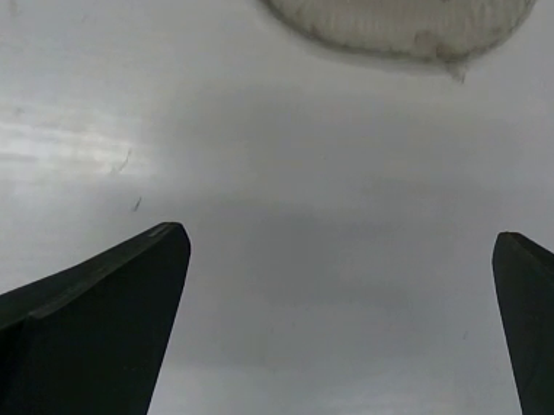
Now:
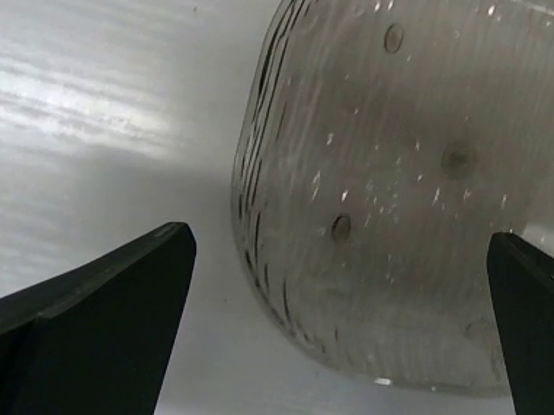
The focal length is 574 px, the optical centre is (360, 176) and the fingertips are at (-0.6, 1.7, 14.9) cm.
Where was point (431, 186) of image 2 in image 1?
out of view
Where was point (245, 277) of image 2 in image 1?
[258, 10]
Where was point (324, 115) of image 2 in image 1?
out of view
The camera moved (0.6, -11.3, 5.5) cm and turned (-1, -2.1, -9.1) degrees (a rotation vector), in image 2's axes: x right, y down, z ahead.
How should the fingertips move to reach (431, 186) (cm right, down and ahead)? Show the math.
Same point in image 1: out of view, so can't triangulate
Depth by eye ≈ 19.0 cm
Right of the camera = (x − centre x) × depth / focal length = (431 − 360) × 19.0 / 574 = 2.4 cm
Down from the camera = (y − centre y) × depth / focal length = (186 − 176) × 19.0 / 574 = 0.3 cm
Offset = (right, down, depth) − fingertips = (2.4, 0.3, 19.0) − (-0.6, 1.7, 14.9) = (3.0, -1.4, 4.1) cm
Between the fingers? no
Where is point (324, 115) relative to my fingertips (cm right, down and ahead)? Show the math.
Same point in image 1: out of view, so can't triangulate
Depth by eye ≈ 17.8 cm
Right of the camera = (x − centre x) × depth / focal length = (324 − 360) × 17.8 / 574 = -1.1 cm
Down from the camera = (y − centre y) × depth / focal length = (115 − 176) × 17.8 / 574 = -1.9 cm
Offset = (right, down, depth) − fingertips = (-1.1, -1.9, 17.8) − (-0.6, 1.7, 14.9) = (-0.5, -3.6, 2.9) cm
Between the fingers? no
